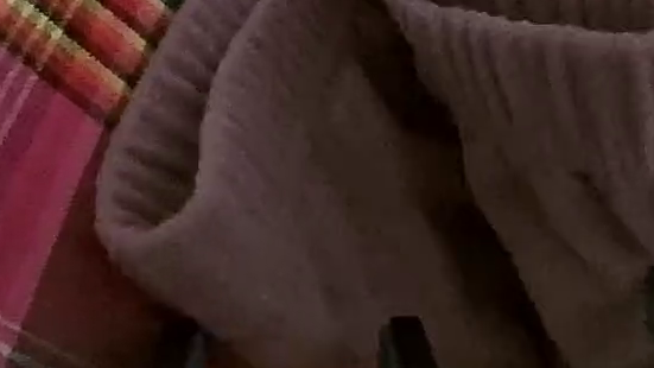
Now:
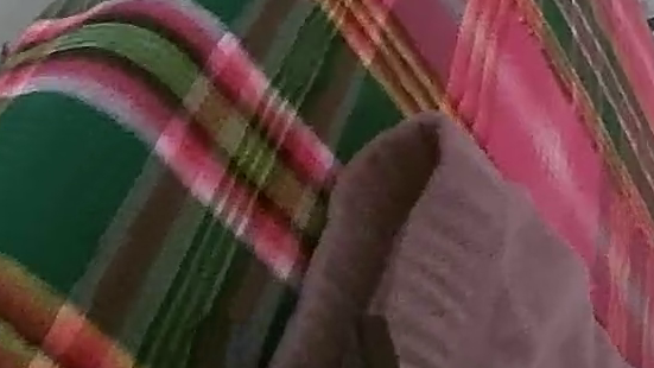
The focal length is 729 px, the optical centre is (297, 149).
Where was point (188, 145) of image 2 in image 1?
out of view
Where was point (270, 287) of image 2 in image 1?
out of view
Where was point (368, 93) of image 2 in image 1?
out of view
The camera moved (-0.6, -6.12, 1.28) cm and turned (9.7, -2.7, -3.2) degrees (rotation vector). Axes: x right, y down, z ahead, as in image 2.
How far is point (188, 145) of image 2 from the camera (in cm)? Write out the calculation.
Same point in image 1: out of view, so can't triangulate
Estimated depth ≈ 15.0 cm
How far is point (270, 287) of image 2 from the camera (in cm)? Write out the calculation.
Same point in image 1: out of view, so can't triangulate
Estimated depth ≈ 15.6 cm
